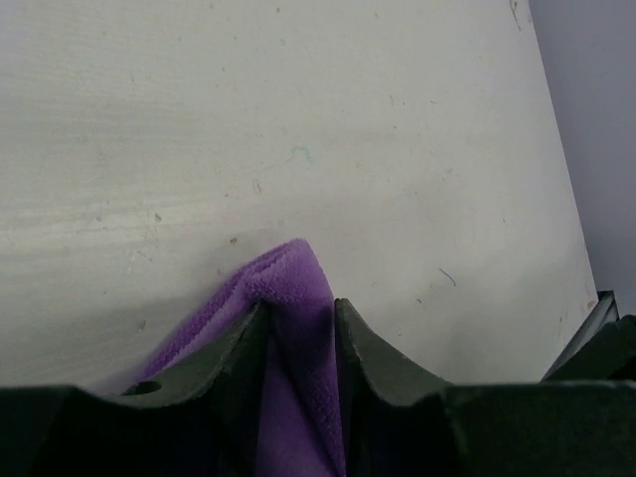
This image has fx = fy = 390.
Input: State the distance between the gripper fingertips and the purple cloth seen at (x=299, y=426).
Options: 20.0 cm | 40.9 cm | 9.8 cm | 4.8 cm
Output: 4.8 cm
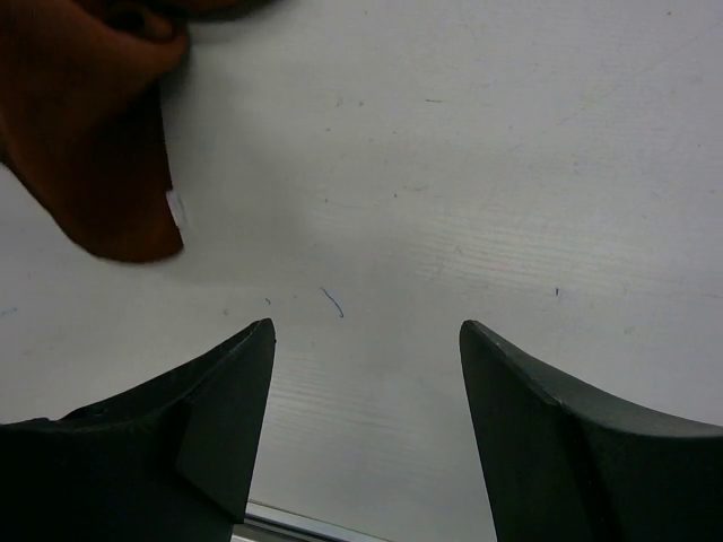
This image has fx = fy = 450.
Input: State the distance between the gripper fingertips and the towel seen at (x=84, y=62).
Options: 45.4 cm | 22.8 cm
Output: 22.8 cm
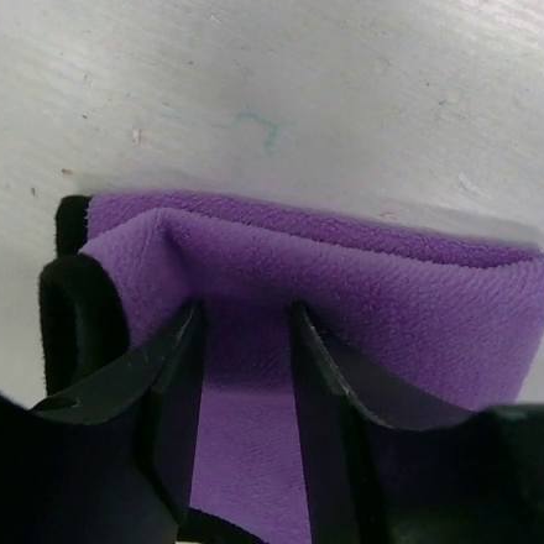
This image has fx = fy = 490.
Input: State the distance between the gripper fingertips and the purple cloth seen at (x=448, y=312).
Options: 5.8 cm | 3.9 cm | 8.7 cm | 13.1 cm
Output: 5.8 cm
